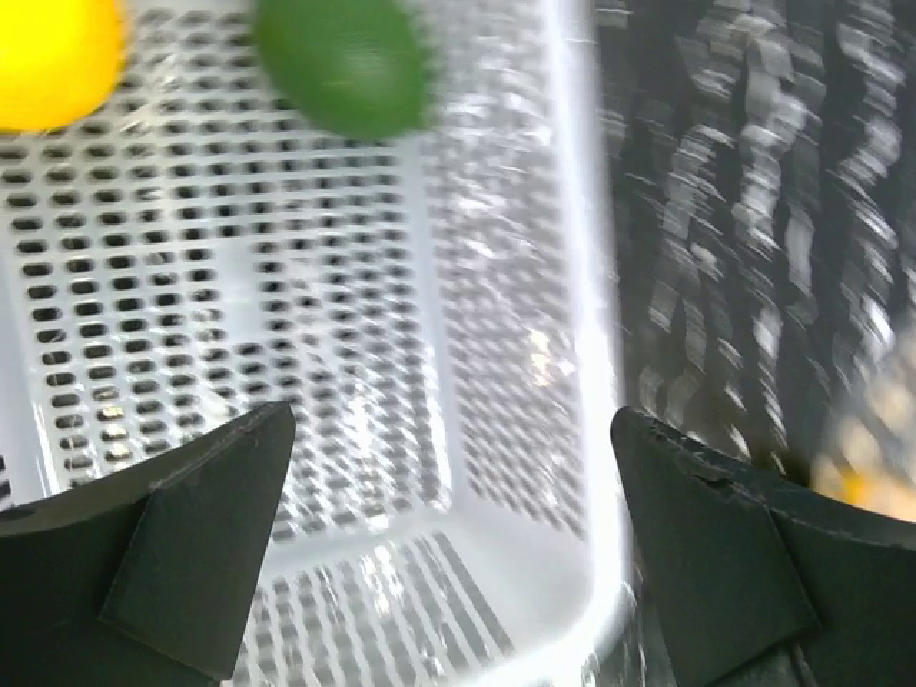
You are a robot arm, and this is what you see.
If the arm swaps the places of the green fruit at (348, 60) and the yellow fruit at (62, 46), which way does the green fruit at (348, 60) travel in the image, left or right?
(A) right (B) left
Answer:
B
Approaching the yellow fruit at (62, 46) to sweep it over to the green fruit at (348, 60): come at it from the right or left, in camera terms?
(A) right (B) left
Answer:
B
